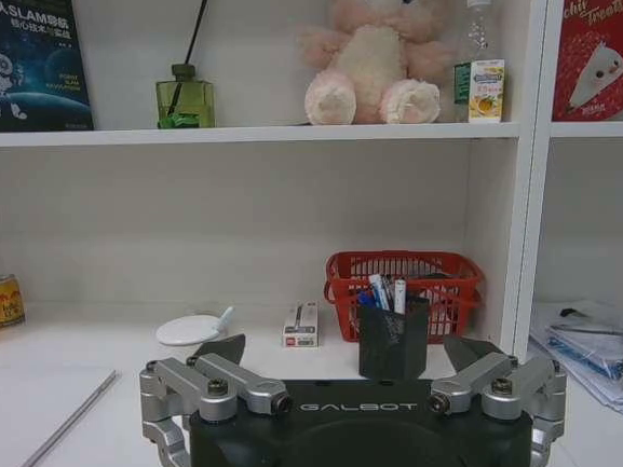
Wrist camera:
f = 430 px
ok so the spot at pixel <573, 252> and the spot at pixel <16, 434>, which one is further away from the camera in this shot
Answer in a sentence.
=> Comparing the spot at pixel <16, 434> and the spot at pixel <573, 252>, the more distant object is the spot at pixel <573, 252>.
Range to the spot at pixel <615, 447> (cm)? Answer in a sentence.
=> The camera depth at the spot at pixel <615, 447> is 44.2 cm.
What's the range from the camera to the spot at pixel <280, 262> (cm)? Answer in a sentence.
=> In this image, the depth of the spot at pixel <280, 262> is roughly 85.4 cm.
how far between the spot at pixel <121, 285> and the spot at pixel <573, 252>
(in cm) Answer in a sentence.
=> The estimated distance from the spot at pixel <573, 252> to the spot at pixel <121, 285> is 91.0 cm.
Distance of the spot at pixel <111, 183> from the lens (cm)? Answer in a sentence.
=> The picture puts the spot at pixel <111, 183> at a depth of 85.8 cm.
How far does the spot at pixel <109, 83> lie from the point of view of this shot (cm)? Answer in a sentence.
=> Along the camera's viewing axis, the spot at pixel <109, 83> is 81.2 cm out.
